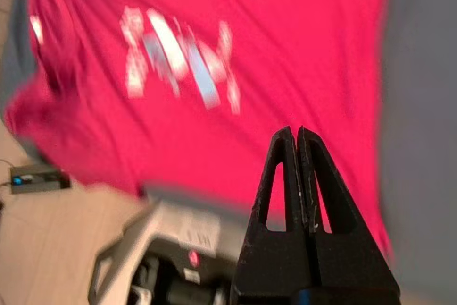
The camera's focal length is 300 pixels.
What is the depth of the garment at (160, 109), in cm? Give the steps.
True span ≈ 54.8 cm
Edges: (6, 109), (378, 109)
Apparent span = 378 - 6 = 372 px
Depth = focal length × true span / apparent span = 300 × 54.8 / 372 = 44.2 cm
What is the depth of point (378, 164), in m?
0.392
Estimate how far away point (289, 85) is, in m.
0.400
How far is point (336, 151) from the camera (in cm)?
39.3
